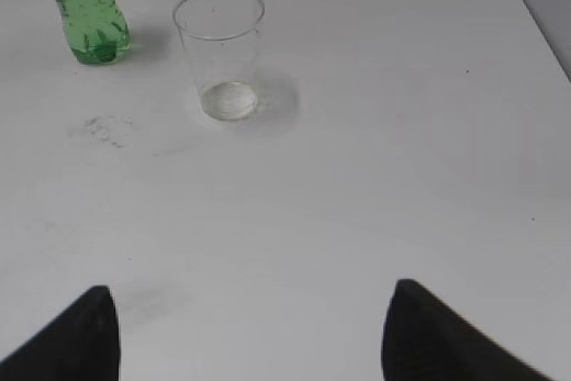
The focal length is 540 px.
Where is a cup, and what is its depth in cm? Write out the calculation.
Position in the image: (217, 19)
Edges: (186, 53), (258, 53)
Size in the image = 258 - 186 = 72 px
Actual size ~ 5.9 cm
Distance from the camera = focal length * actual size / size in the image = 540 * 5.9 / 72 = 44.2 cm
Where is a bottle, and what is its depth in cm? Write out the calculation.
Position in the image: (96, 30)
Edges: (63, 23), (117, 4)
Size in the image = sqrt((117 - 63)**2 + (23 - 4)**2) = 57 px
Actual size ~ 5.2 cm
Distance from the camera = focal length * actual size / size in the image = 540 * 5.2 / 57 = 49.3 cm
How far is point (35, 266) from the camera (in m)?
0.397
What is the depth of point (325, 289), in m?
0.377
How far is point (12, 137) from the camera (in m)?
0.477
